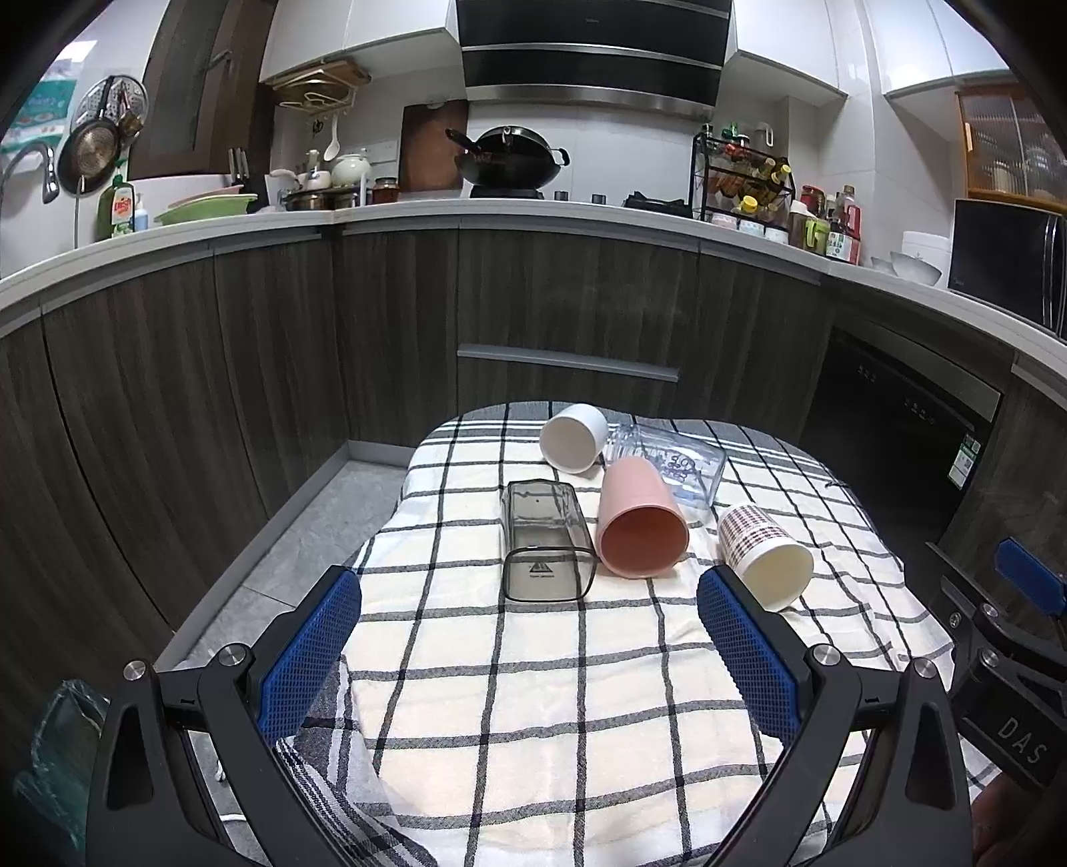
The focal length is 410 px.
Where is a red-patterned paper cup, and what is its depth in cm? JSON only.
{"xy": [767, 554], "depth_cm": 26.4}
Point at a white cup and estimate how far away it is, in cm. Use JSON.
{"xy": [574, 437], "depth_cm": 44.4}
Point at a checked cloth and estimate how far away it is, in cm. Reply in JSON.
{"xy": [534, 701], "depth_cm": 22.4}
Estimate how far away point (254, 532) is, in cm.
84.0
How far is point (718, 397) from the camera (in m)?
1.022
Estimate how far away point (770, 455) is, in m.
0.533
